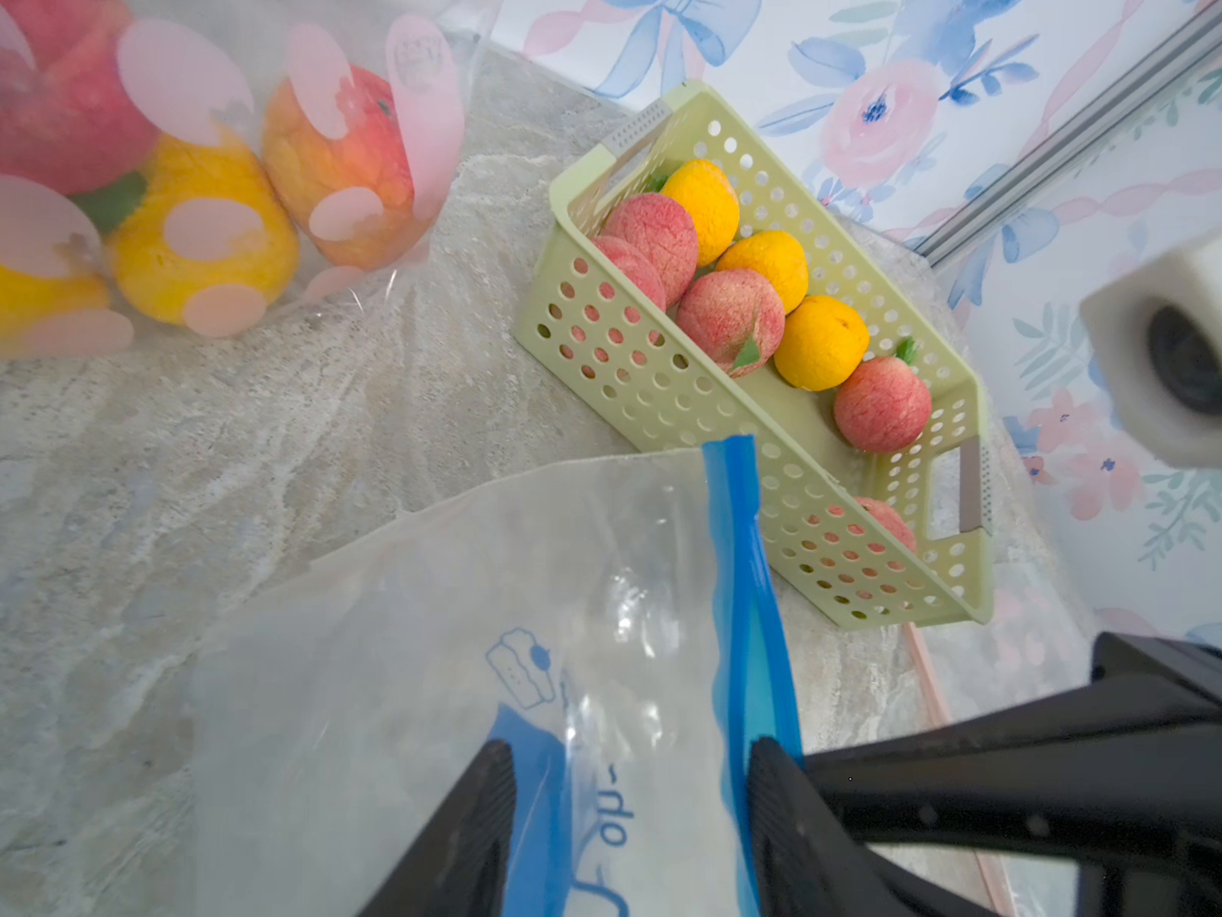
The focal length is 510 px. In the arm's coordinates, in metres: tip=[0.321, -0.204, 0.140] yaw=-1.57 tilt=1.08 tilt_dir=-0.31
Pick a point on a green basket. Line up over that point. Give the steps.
Green basket: pixel (590, 326)
Where the gripper would land: (463, 771)
Offset right in the picture ≈ 0.019 m
Offset up in the picture ≈ 0.173 m
Picture right, in the arm's axes = (cos(yaw), sin(yaw)) = (cos(-1.57), sin(-1.57)) = (0.001, -1.000)
Picture up, in the arm's axes = (-sin(yaw), cos(yaw)) = (1.000, 0.001)
Move = offset right * picture right + offset up * picture up = 0.019 * (0.001, -1.000) + 0.173 * (1.000, 0.001) = (0.173, -0.019) m
New position = tip + move = (0.321, -0.204) + (0.173, -0.019) = (0.494, -0.223) m
Length of the move = sqrt(0.173^2 + (-0.019)^2) = 0.174 m
Lined up before moving (within 0.02 m)? 0.174 >= 0.02, so no
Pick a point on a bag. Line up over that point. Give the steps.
Bag: pixel (178, 163)
Where the gripper would land: (463, 771)
Offset right in the picture ≈ -0.116 m
Offset up in the picture ≈ 0.123 m
Picture right, in the arm's axes = (cos(yaw), sin(yaw)) = (cos(-1.57), sin(-1.57)) = (0.001, -1.000)
Picture up, in the arm's axes = (-sin(yaw), cos(yaw)) = (1.000, 0.001)
Move = offset right * picture right + offset up * picture up = -0.116 * (0.001, -1.000) + 0.123 * (1.000, 0.001) = (0.123, 0.116) m
New position = tip + move = (0.321, -0.204) + (0.123, 0.116) = (0.444, -0.088) m
Length of the move = sqrt(0.123^2 + 0.116^2) = 0.169 m
Lined up before moving (within 0.02 m)? 0.169 >= 0.02, so no
